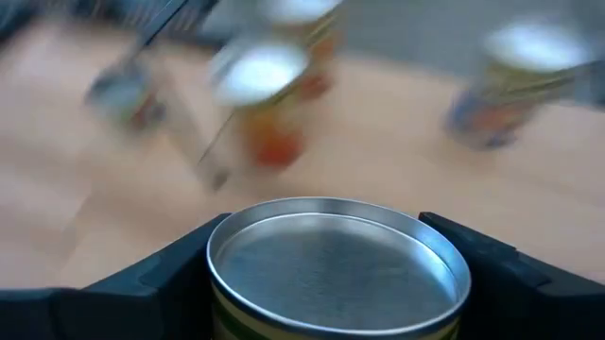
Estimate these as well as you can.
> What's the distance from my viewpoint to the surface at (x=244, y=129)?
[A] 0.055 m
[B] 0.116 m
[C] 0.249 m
C
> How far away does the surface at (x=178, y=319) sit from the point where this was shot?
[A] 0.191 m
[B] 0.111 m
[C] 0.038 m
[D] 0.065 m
D
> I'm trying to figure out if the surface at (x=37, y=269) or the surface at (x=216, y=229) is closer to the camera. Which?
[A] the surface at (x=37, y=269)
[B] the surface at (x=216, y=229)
B
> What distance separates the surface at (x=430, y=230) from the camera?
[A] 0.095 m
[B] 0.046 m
A
